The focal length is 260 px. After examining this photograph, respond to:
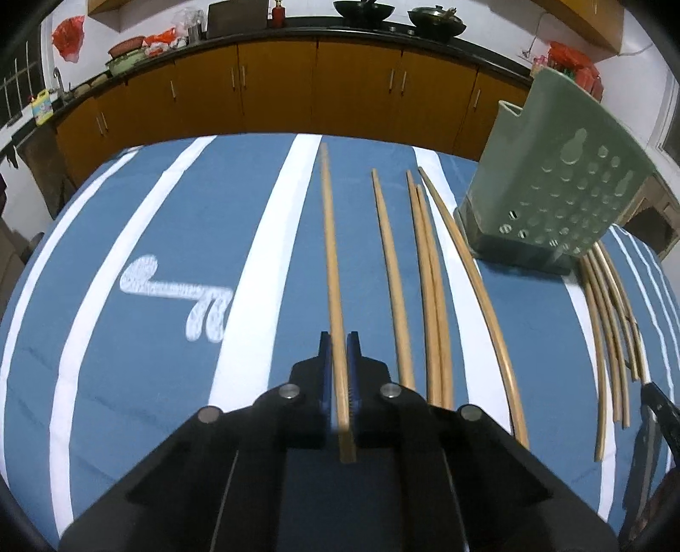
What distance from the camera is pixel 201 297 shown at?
0.139 meters

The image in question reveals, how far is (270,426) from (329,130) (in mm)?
1382

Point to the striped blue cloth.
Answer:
(128, 382)

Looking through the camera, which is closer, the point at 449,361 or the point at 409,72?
the point at 449,361

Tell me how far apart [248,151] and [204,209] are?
9.4 cm

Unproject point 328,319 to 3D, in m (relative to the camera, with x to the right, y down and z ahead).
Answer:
(-0.006, 0.023, 0.139)

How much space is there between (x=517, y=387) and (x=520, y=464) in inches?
3.84

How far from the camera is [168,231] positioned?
168 mm

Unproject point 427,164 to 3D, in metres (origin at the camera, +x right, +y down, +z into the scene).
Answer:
(0.093, -0.119, 0.247)

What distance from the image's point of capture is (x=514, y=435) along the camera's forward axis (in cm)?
10.0

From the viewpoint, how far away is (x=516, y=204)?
0.434 feet

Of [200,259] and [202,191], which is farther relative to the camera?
[202,191]

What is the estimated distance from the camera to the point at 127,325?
0.397ft

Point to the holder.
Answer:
(557, 187)

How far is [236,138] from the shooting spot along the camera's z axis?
0.256m

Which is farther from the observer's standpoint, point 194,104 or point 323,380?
point 194,104

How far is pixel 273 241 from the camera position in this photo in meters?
0.168

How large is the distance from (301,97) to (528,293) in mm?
1284

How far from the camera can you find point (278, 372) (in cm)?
11.9

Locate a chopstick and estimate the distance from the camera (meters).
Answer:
[332, 255], 0.164 meters
